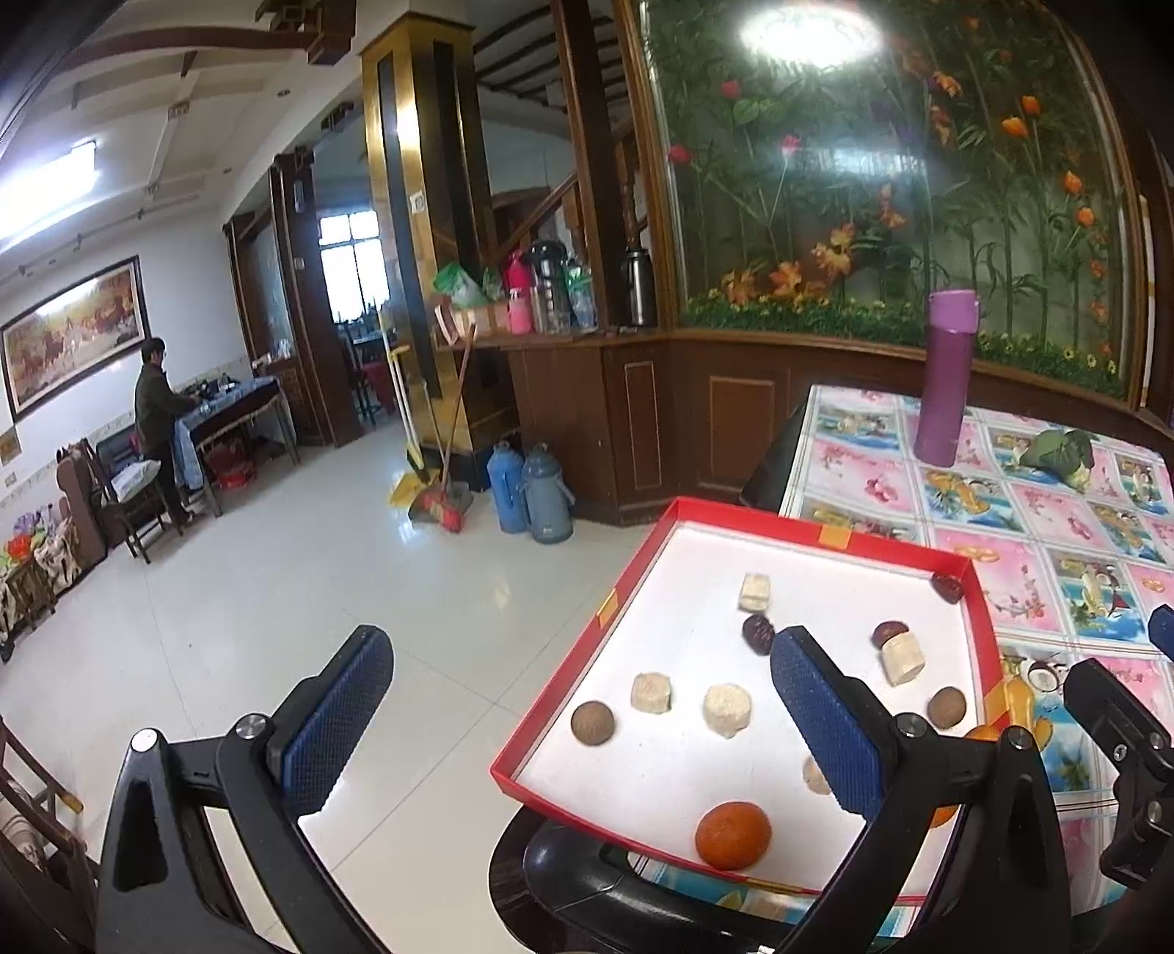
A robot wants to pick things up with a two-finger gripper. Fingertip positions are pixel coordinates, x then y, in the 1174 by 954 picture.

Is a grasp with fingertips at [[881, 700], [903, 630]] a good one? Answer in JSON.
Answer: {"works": false, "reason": "blocked"}

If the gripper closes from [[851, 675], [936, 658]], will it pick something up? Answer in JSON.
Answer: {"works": true}

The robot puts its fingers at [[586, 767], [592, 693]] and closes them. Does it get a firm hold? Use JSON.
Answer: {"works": true}

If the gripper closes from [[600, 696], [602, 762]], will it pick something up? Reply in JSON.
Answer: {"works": true}

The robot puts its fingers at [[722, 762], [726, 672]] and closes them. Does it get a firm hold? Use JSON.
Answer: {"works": true}

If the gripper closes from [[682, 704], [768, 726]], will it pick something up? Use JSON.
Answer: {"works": true}

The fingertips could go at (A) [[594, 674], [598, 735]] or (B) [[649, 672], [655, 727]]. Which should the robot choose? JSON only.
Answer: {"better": "B", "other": "misses"}

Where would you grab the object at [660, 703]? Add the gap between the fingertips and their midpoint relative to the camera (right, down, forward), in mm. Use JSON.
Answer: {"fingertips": [[647, 662], [653, 739]], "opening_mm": 54, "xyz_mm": [38, 111, 231]}

